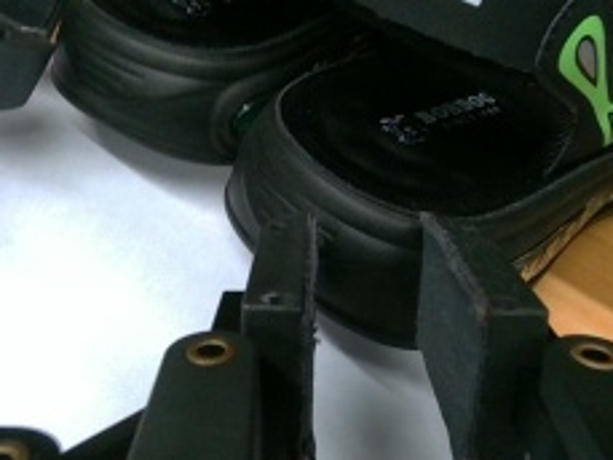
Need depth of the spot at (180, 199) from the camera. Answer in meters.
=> roughly 0.168 m
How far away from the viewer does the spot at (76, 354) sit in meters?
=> roughly 0.137 m
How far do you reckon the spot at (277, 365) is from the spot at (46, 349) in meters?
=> roughly 0.088 m
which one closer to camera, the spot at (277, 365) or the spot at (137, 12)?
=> the spot at (277, 365)
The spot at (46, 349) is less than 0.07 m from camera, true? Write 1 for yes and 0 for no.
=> 0
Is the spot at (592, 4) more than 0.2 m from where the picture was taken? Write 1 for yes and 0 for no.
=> 0
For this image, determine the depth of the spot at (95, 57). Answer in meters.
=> roughly 0.144 m
